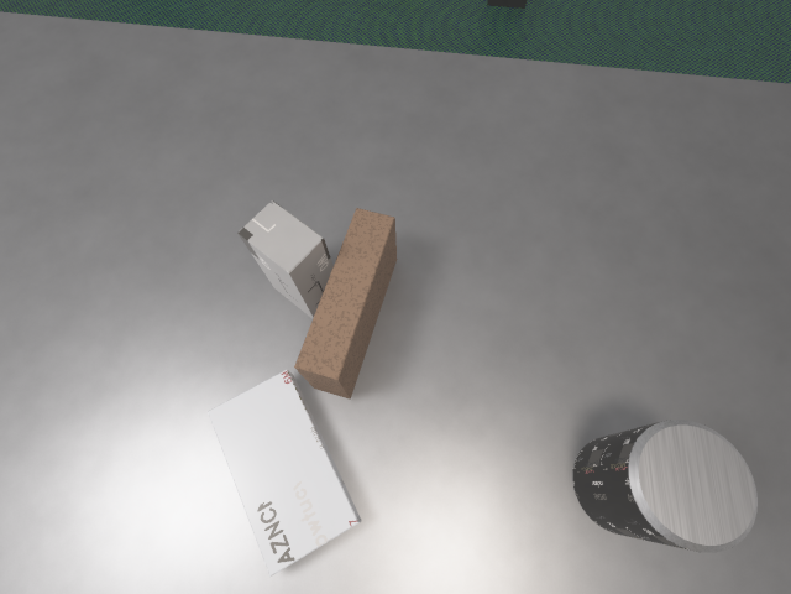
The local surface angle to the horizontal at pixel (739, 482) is 0 degrees.
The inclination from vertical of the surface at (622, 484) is 0 degrees.
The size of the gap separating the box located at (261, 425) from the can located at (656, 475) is 172 mm.
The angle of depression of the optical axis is 67 degrees.
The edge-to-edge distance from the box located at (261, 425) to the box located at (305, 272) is 54 mm.
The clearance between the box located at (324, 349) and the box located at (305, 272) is 7 mm.
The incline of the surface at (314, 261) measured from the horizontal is 90 degrees.
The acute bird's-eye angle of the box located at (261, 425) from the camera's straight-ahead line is 26 degrees.
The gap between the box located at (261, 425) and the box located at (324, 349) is 11 mm.
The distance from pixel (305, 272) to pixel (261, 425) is 131 mm.
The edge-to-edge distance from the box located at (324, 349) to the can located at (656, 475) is 194 mm.
